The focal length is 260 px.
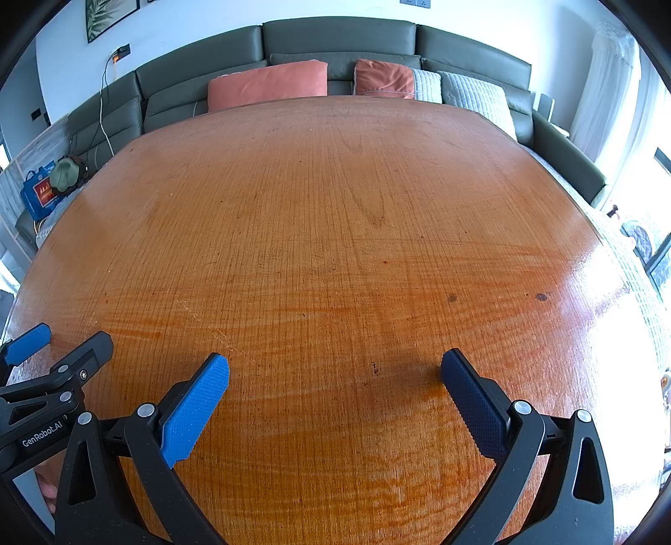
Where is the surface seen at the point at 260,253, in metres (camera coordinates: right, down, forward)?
(-0.043, -0.016, 0.142)

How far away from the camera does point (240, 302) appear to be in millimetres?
123

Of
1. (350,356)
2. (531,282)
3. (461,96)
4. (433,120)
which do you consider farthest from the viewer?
(461,96)

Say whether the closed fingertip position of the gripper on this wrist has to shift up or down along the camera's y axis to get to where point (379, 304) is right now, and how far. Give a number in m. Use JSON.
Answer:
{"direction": "up", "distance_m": 0.026}

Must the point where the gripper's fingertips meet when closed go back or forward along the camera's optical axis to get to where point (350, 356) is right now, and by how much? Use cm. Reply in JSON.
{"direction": "back", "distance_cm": 2.3}

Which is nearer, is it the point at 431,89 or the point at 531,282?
the point at 531,282

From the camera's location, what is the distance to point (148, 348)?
0.346 feet

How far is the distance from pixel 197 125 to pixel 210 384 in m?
0.420

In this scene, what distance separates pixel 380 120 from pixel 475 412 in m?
0.324

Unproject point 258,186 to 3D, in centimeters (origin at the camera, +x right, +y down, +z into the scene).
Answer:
(-6.0, -7.5, 18.5)

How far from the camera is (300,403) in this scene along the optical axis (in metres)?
0.094

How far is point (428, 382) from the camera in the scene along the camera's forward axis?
9.8 cm

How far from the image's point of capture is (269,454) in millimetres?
81

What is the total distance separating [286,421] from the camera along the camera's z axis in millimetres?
90

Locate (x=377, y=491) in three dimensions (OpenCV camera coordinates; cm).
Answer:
(1.6, 7.9, 7.2)

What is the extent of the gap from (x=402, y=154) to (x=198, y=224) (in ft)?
0.613

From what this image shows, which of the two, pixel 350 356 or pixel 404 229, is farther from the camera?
pixel 404 229

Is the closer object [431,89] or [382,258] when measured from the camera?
[382,258]

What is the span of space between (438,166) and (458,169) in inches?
0.84

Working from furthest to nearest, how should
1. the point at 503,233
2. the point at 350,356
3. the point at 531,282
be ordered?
the point at 503,233 → the point at 531,282 → the point at 350,356

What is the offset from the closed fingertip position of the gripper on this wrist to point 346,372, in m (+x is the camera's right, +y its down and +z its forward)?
(0.004, 0.001, -0.027)

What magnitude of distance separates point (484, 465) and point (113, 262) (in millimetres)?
258

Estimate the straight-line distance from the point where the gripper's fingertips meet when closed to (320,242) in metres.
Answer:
0.062

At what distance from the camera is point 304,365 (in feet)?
0.341

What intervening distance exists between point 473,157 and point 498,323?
20.3 centimetres

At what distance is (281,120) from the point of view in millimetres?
284

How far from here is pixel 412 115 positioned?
306 millimetres
